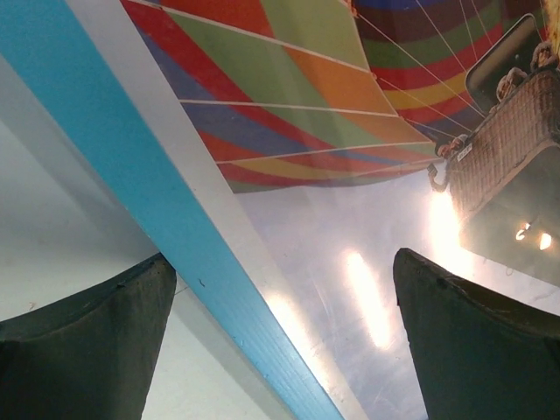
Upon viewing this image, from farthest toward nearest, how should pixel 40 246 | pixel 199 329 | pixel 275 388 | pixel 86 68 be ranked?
1. pixel 275 388
2. pixel 199 329
3. pixel 40 246
4. pixel 86 68

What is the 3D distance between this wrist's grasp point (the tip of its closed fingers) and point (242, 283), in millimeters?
20

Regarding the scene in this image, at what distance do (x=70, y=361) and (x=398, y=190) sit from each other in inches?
5.44

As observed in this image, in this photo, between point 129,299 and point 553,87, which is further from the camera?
point 553,87

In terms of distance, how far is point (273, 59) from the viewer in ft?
0.406

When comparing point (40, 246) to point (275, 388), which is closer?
point (40, 246)

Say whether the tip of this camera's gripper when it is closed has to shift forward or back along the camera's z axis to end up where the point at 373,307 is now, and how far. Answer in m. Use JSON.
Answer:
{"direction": "forward", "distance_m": 0.046}

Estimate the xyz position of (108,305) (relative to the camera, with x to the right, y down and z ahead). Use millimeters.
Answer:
(-43, 24, 94)

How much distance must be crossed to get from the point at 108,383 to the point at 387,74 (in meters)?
0.135

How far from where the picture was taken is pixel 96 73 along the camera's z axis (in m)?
0.102

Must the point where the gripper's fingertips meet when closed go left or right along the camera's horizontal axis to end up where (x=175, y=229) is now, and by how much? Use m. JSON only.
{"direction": "left", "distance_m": 0.037}

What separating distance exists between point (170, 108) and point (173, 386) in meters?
0.132

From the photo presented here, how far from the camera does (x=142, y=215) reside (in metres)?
0.123

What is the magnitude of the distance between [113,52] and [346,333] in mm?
164

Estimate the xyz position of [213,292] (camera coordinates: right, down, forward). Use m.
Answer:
(-0.026, 0.033, 0.150)

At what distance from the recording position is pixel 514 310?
3.31 inches

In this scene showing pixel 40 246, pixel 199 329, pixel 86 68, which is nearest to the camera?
pixel 86 68

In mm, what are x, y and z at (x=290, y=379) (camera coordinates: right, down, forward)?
(5, 87, 193)

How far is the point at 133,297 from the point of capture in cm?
10.9

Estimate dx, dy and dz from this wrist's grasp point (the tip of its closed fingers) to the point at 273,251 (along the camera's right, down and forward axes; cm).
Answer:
(-0.4, -0.2, 0.6)

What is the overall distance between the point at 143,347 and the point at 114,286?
0.026 meters

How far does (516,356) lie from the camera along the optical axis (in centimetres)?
6.8

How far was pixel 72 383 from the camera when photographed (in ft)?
0.259

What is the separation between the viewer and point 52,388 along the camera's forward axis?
0.237 feet

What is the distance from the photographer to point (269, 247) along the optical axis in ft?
0.505

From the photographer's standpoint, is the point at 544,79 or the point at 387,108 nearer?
the point at 387,108

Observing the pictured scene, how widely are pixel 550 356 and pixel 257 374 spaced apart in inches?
6.30
